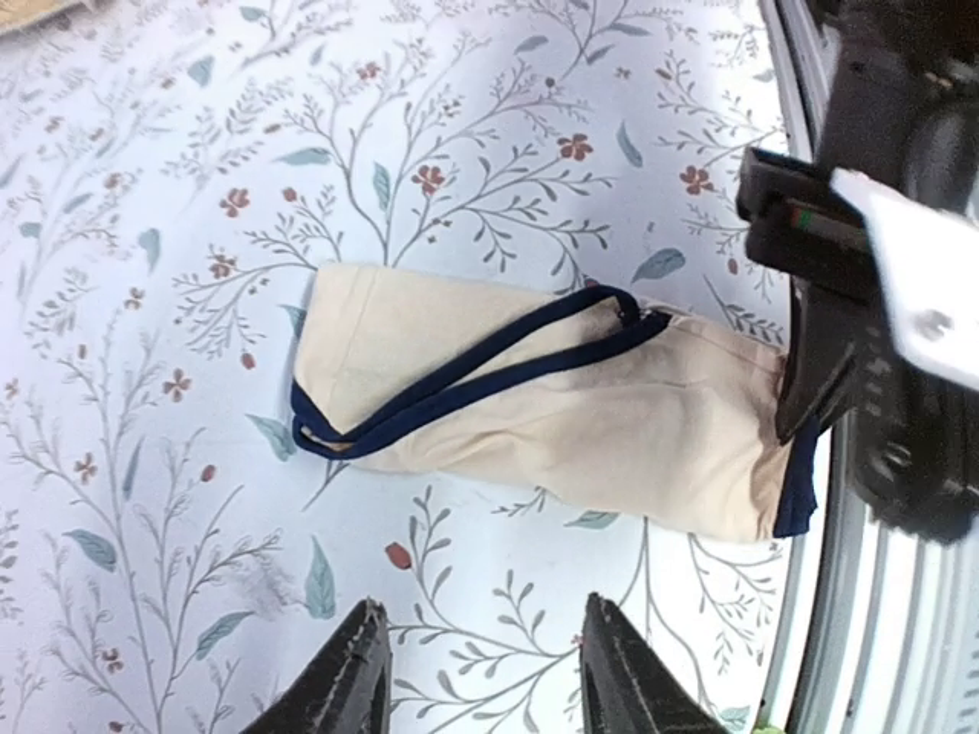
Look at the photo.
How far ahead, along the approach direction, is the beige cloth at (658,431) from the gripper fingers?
0.09 metres.

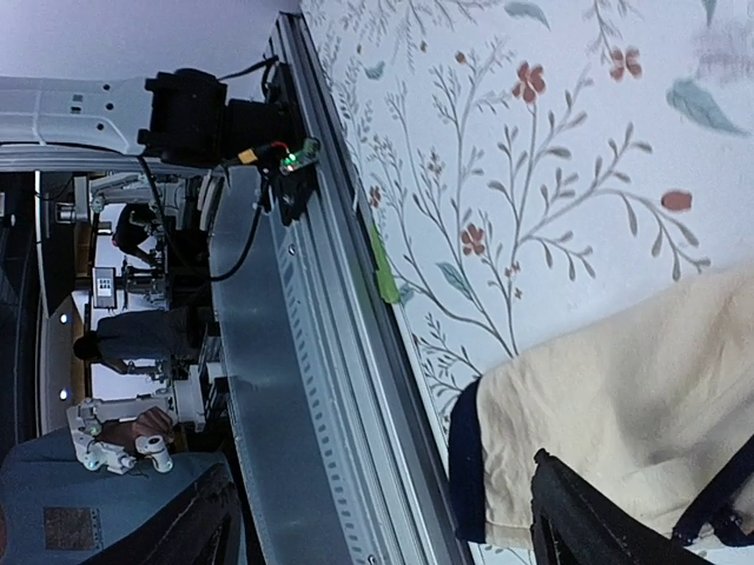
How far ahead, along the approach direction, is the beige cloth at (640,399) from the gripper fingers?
0.02 metres.

